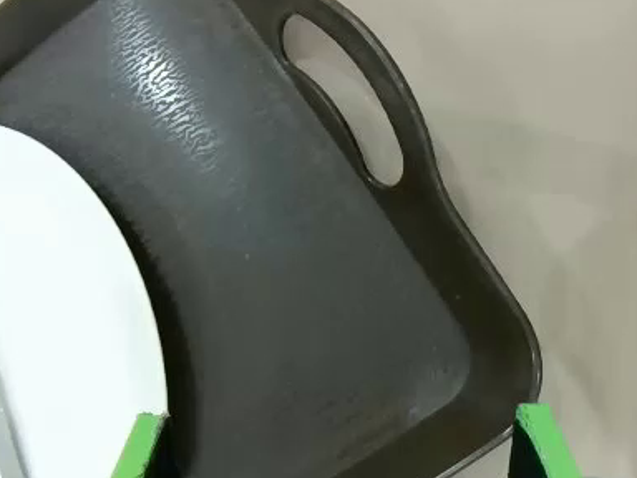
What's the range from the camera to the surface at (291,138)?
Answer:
25.0 cm
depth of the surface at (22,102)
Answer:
27.3 cm
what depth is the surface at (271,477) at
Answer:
23.3 cm
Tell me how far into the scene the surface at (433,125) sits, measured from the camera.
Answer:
24.5 cm
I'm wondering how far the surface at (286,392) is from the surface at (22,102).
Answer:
19.2 cm
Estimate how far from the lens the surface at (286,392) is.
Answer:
23.7 cm
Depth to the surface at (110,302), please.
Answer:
23.2 cm
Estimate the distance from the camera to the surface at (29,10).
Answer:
26.1 cm
